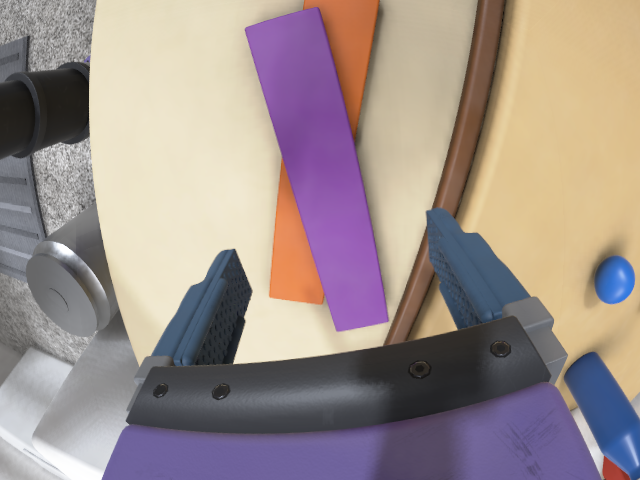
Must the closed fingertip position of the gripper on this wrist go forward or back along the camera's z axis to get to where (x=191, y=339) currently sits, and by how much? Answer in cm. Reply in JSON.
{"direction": "back", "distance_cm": 5.7}

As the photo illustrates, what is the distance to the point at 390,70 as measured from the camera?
196 mm

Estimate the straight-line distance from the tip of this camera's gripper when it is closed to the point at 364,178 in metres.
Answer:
0.102

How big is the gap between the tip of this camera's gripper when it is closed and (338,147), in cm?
8.4

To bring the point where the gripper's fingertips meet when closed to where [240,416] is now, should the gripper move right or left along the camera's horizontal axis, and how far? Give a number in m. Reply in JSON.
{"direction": "left", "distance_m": 0.023}

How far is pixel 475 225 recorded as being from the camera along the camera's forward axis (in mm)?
219

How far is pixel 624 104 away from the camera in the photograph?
159 millimetres

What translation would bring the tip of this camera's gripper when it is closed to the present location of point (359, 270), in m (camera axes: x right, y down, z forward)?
(0.025, 0.018, 0.093)

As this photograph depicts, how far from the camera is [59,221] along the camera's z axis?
1.190 meters

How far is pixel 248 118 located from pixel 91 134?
153mm

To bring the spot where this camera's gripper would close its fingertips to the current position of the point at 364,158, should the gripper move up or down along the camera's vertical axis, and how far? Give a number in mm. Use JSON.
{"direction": "up", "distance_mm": 68}

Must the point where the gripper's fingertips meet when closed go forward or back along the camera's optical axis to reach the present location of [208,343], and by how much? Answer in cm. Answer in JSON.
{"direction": "back", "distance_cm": 4.6}

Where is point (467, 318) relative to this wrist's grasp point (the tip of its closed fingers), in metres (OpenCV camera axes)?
(0.046, 0.021, -0.053)

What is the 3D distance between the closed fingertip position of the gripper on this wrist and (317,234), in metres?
0.080

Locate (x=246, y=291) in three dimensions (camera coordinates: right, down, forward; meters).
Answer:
(-0.038, 0.026, 0.154)

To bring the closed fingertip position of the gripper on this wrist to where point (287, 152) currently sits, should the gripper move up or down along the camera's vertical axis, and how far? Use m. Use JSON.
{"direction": "up", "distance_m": 0.066}

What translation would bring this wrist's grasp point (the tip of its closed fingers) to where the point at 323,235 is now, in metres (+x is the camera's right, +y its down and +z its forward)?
(-0.004, -0.010, 0.079)

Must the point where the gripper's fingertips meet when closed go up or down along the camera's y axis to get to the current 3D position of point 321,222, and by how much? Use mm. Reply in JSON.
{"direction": "up", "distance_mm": 20}

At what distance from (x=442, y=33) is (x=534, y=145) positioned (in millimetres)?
107

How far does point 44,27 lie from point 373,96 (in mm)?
1596
